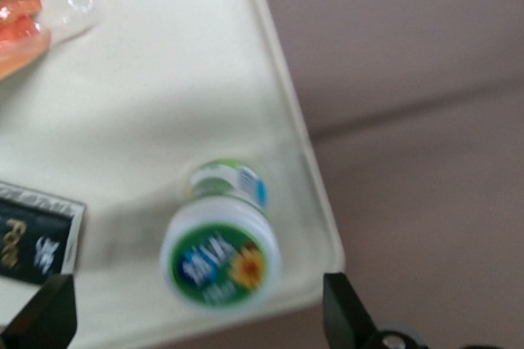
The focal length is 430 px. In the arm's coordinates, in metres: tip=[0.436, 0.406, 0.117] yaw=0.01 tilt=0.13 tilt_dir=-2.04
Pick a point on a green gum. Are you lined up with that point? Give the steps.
Green gum: at (220, 252)
Where the gripper would land: (213, 230)
Gap right in the picture ~ 0.002 m
Gap up in the picture ~ -0.011 m
Picture right, in the arm's axes = (cos(yaw), sin(yaw)) = (cos(0.01), sin(0.01)) = (1.000, 0.010)
Picture up, in the arm's axes = (-sin(yaw), cos(yaw)) = (-0.010, 1.000)
Move = gap right * picture right + gap up * picture up = 0.002 * (1.000, 0.010) + (-0.011) * (-0.010, 1.000) = (0.002, -0.011) m
Goal = tip + move = (0.436, 0.406) + (0.002, -0.011) = (0.438, 0.395) m
Length of the move = sqrt(0.002**2 + (-0.011)**2) = 0.011 m
Lined up (within 0.02 m)? 0.011 < 0.02, so yes
